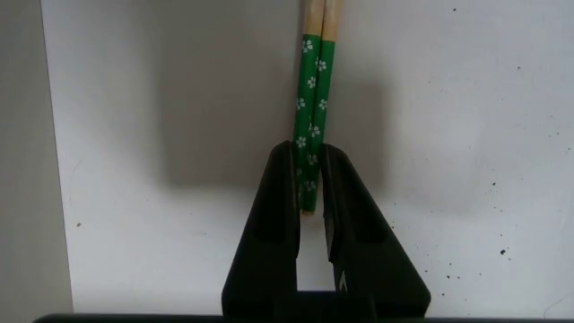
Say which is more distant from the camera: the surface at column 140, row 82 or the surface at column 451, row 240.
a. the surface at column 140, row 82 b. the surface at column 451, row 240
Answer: b. the surface at column 451, row 240
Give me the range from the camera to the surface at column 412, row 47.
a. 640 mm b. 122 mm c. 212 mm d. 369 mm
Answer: b. 122 mm
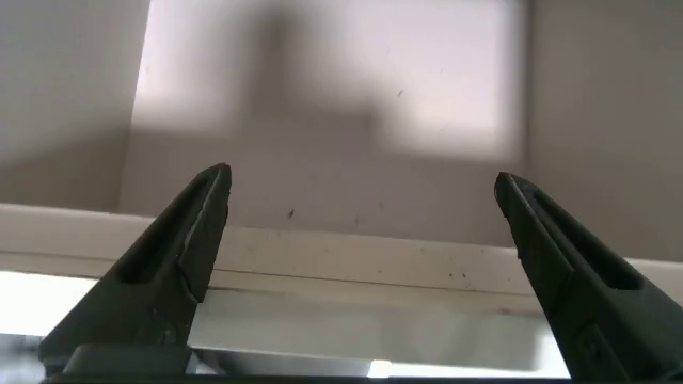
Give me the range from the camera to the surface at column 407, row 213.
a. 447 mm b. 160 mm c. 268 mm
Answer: c. 268 mm
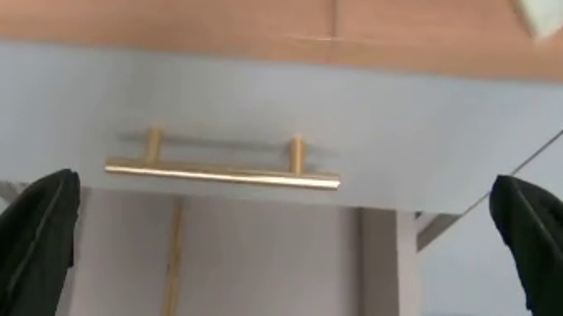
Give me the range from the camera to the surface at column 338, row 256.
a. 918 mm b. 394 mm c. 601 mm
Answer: c. 601 mm
